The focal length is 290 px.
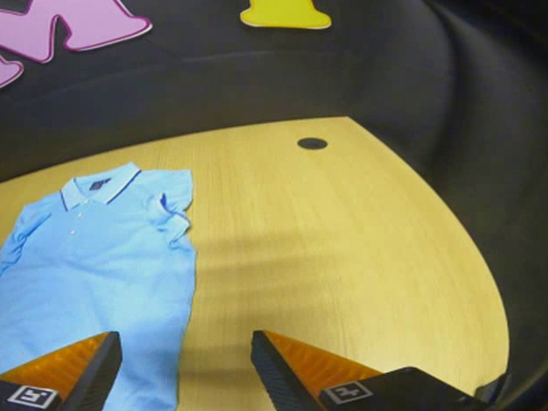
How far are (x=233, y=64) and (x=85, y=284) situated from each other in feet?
1.631

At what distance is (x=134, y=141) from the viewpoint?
1.875 ft

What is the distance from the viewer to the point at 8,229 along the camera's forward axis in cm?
38.4

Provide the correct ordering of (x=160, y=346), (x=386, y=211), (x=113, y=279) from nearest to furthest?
(x=160, y=346)
(x=113, y=279)
(x=386, y=211)

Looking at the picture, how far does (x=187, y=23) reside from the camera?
375mm

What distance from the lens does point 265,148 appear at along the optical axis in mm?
531

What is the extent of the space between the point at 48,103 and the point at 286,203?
510 millimetres

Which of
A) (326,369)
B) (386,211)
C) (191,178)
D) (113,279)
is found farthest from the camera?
(191,178)

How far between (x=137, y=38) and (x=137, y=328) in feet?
1.666

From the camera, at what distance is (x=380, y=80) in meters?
0.561

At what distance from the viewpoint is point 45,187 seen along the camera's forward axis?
0.490 metres

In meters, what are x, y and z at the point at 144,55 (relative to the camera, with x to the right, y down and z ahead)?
(-0.201, -0.313, 0.400)

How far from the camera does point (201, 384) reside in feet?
0.683

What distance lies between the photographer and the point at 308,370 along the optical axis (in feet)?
0.316

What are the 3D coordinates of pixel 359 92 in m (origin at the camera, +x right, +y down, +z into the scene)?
(0.213, -0.285, 0.582)

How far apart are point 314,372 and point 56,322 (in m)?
0.337

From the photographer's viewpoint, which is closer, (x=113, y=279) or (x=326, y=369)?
(x=326, y=369)

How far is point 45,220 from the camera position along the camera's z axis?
39.8 centimetres

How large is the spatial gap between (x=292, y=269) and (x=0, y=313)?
43.1 cm

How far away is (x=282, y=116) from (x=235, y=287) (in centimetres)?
46.1

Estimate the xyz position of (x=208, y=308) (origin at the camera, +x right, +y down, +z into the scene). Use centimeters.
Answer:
(-6.6, 12.6, 27.9)

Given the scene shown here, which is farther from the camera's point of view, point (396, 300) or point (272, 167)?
point (272, 167)

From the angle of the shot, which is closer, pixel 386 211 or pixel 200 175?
pixel 386 211
